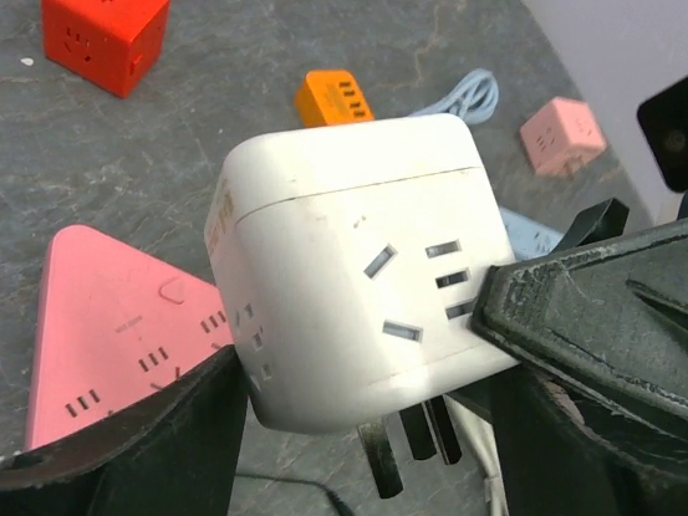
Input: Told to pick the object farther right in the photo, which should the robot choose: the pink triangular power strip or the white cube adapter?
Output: the white cube adapter
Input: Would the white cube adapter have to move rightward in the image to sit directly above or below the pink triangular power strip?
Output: no
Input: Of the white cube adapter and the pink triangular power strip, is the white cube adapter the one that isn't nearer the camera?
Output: no
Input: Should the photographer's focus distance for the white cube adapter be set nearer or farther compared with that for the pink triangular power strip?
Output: nearer
